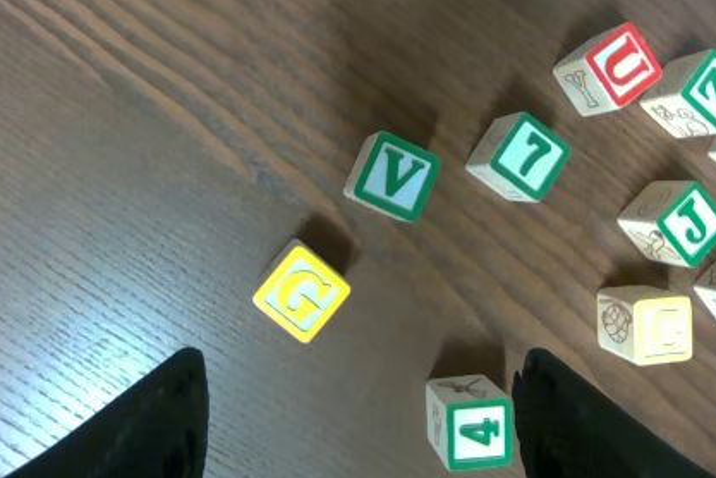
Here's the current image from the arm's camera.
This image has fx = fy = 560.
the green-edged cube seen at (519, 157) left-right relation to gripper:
right
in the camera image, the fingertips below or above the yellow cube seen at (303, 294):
below
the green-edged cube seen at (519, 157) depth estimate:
0.244 meters
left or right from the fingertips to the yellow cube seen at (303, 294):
left
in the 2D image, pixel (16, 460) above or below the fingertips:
below
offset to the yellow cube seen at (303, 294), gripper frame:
left 0.022 meters; down 0.069 meters; forward 0.115 meters
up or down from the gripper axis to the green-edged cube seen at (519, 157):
down
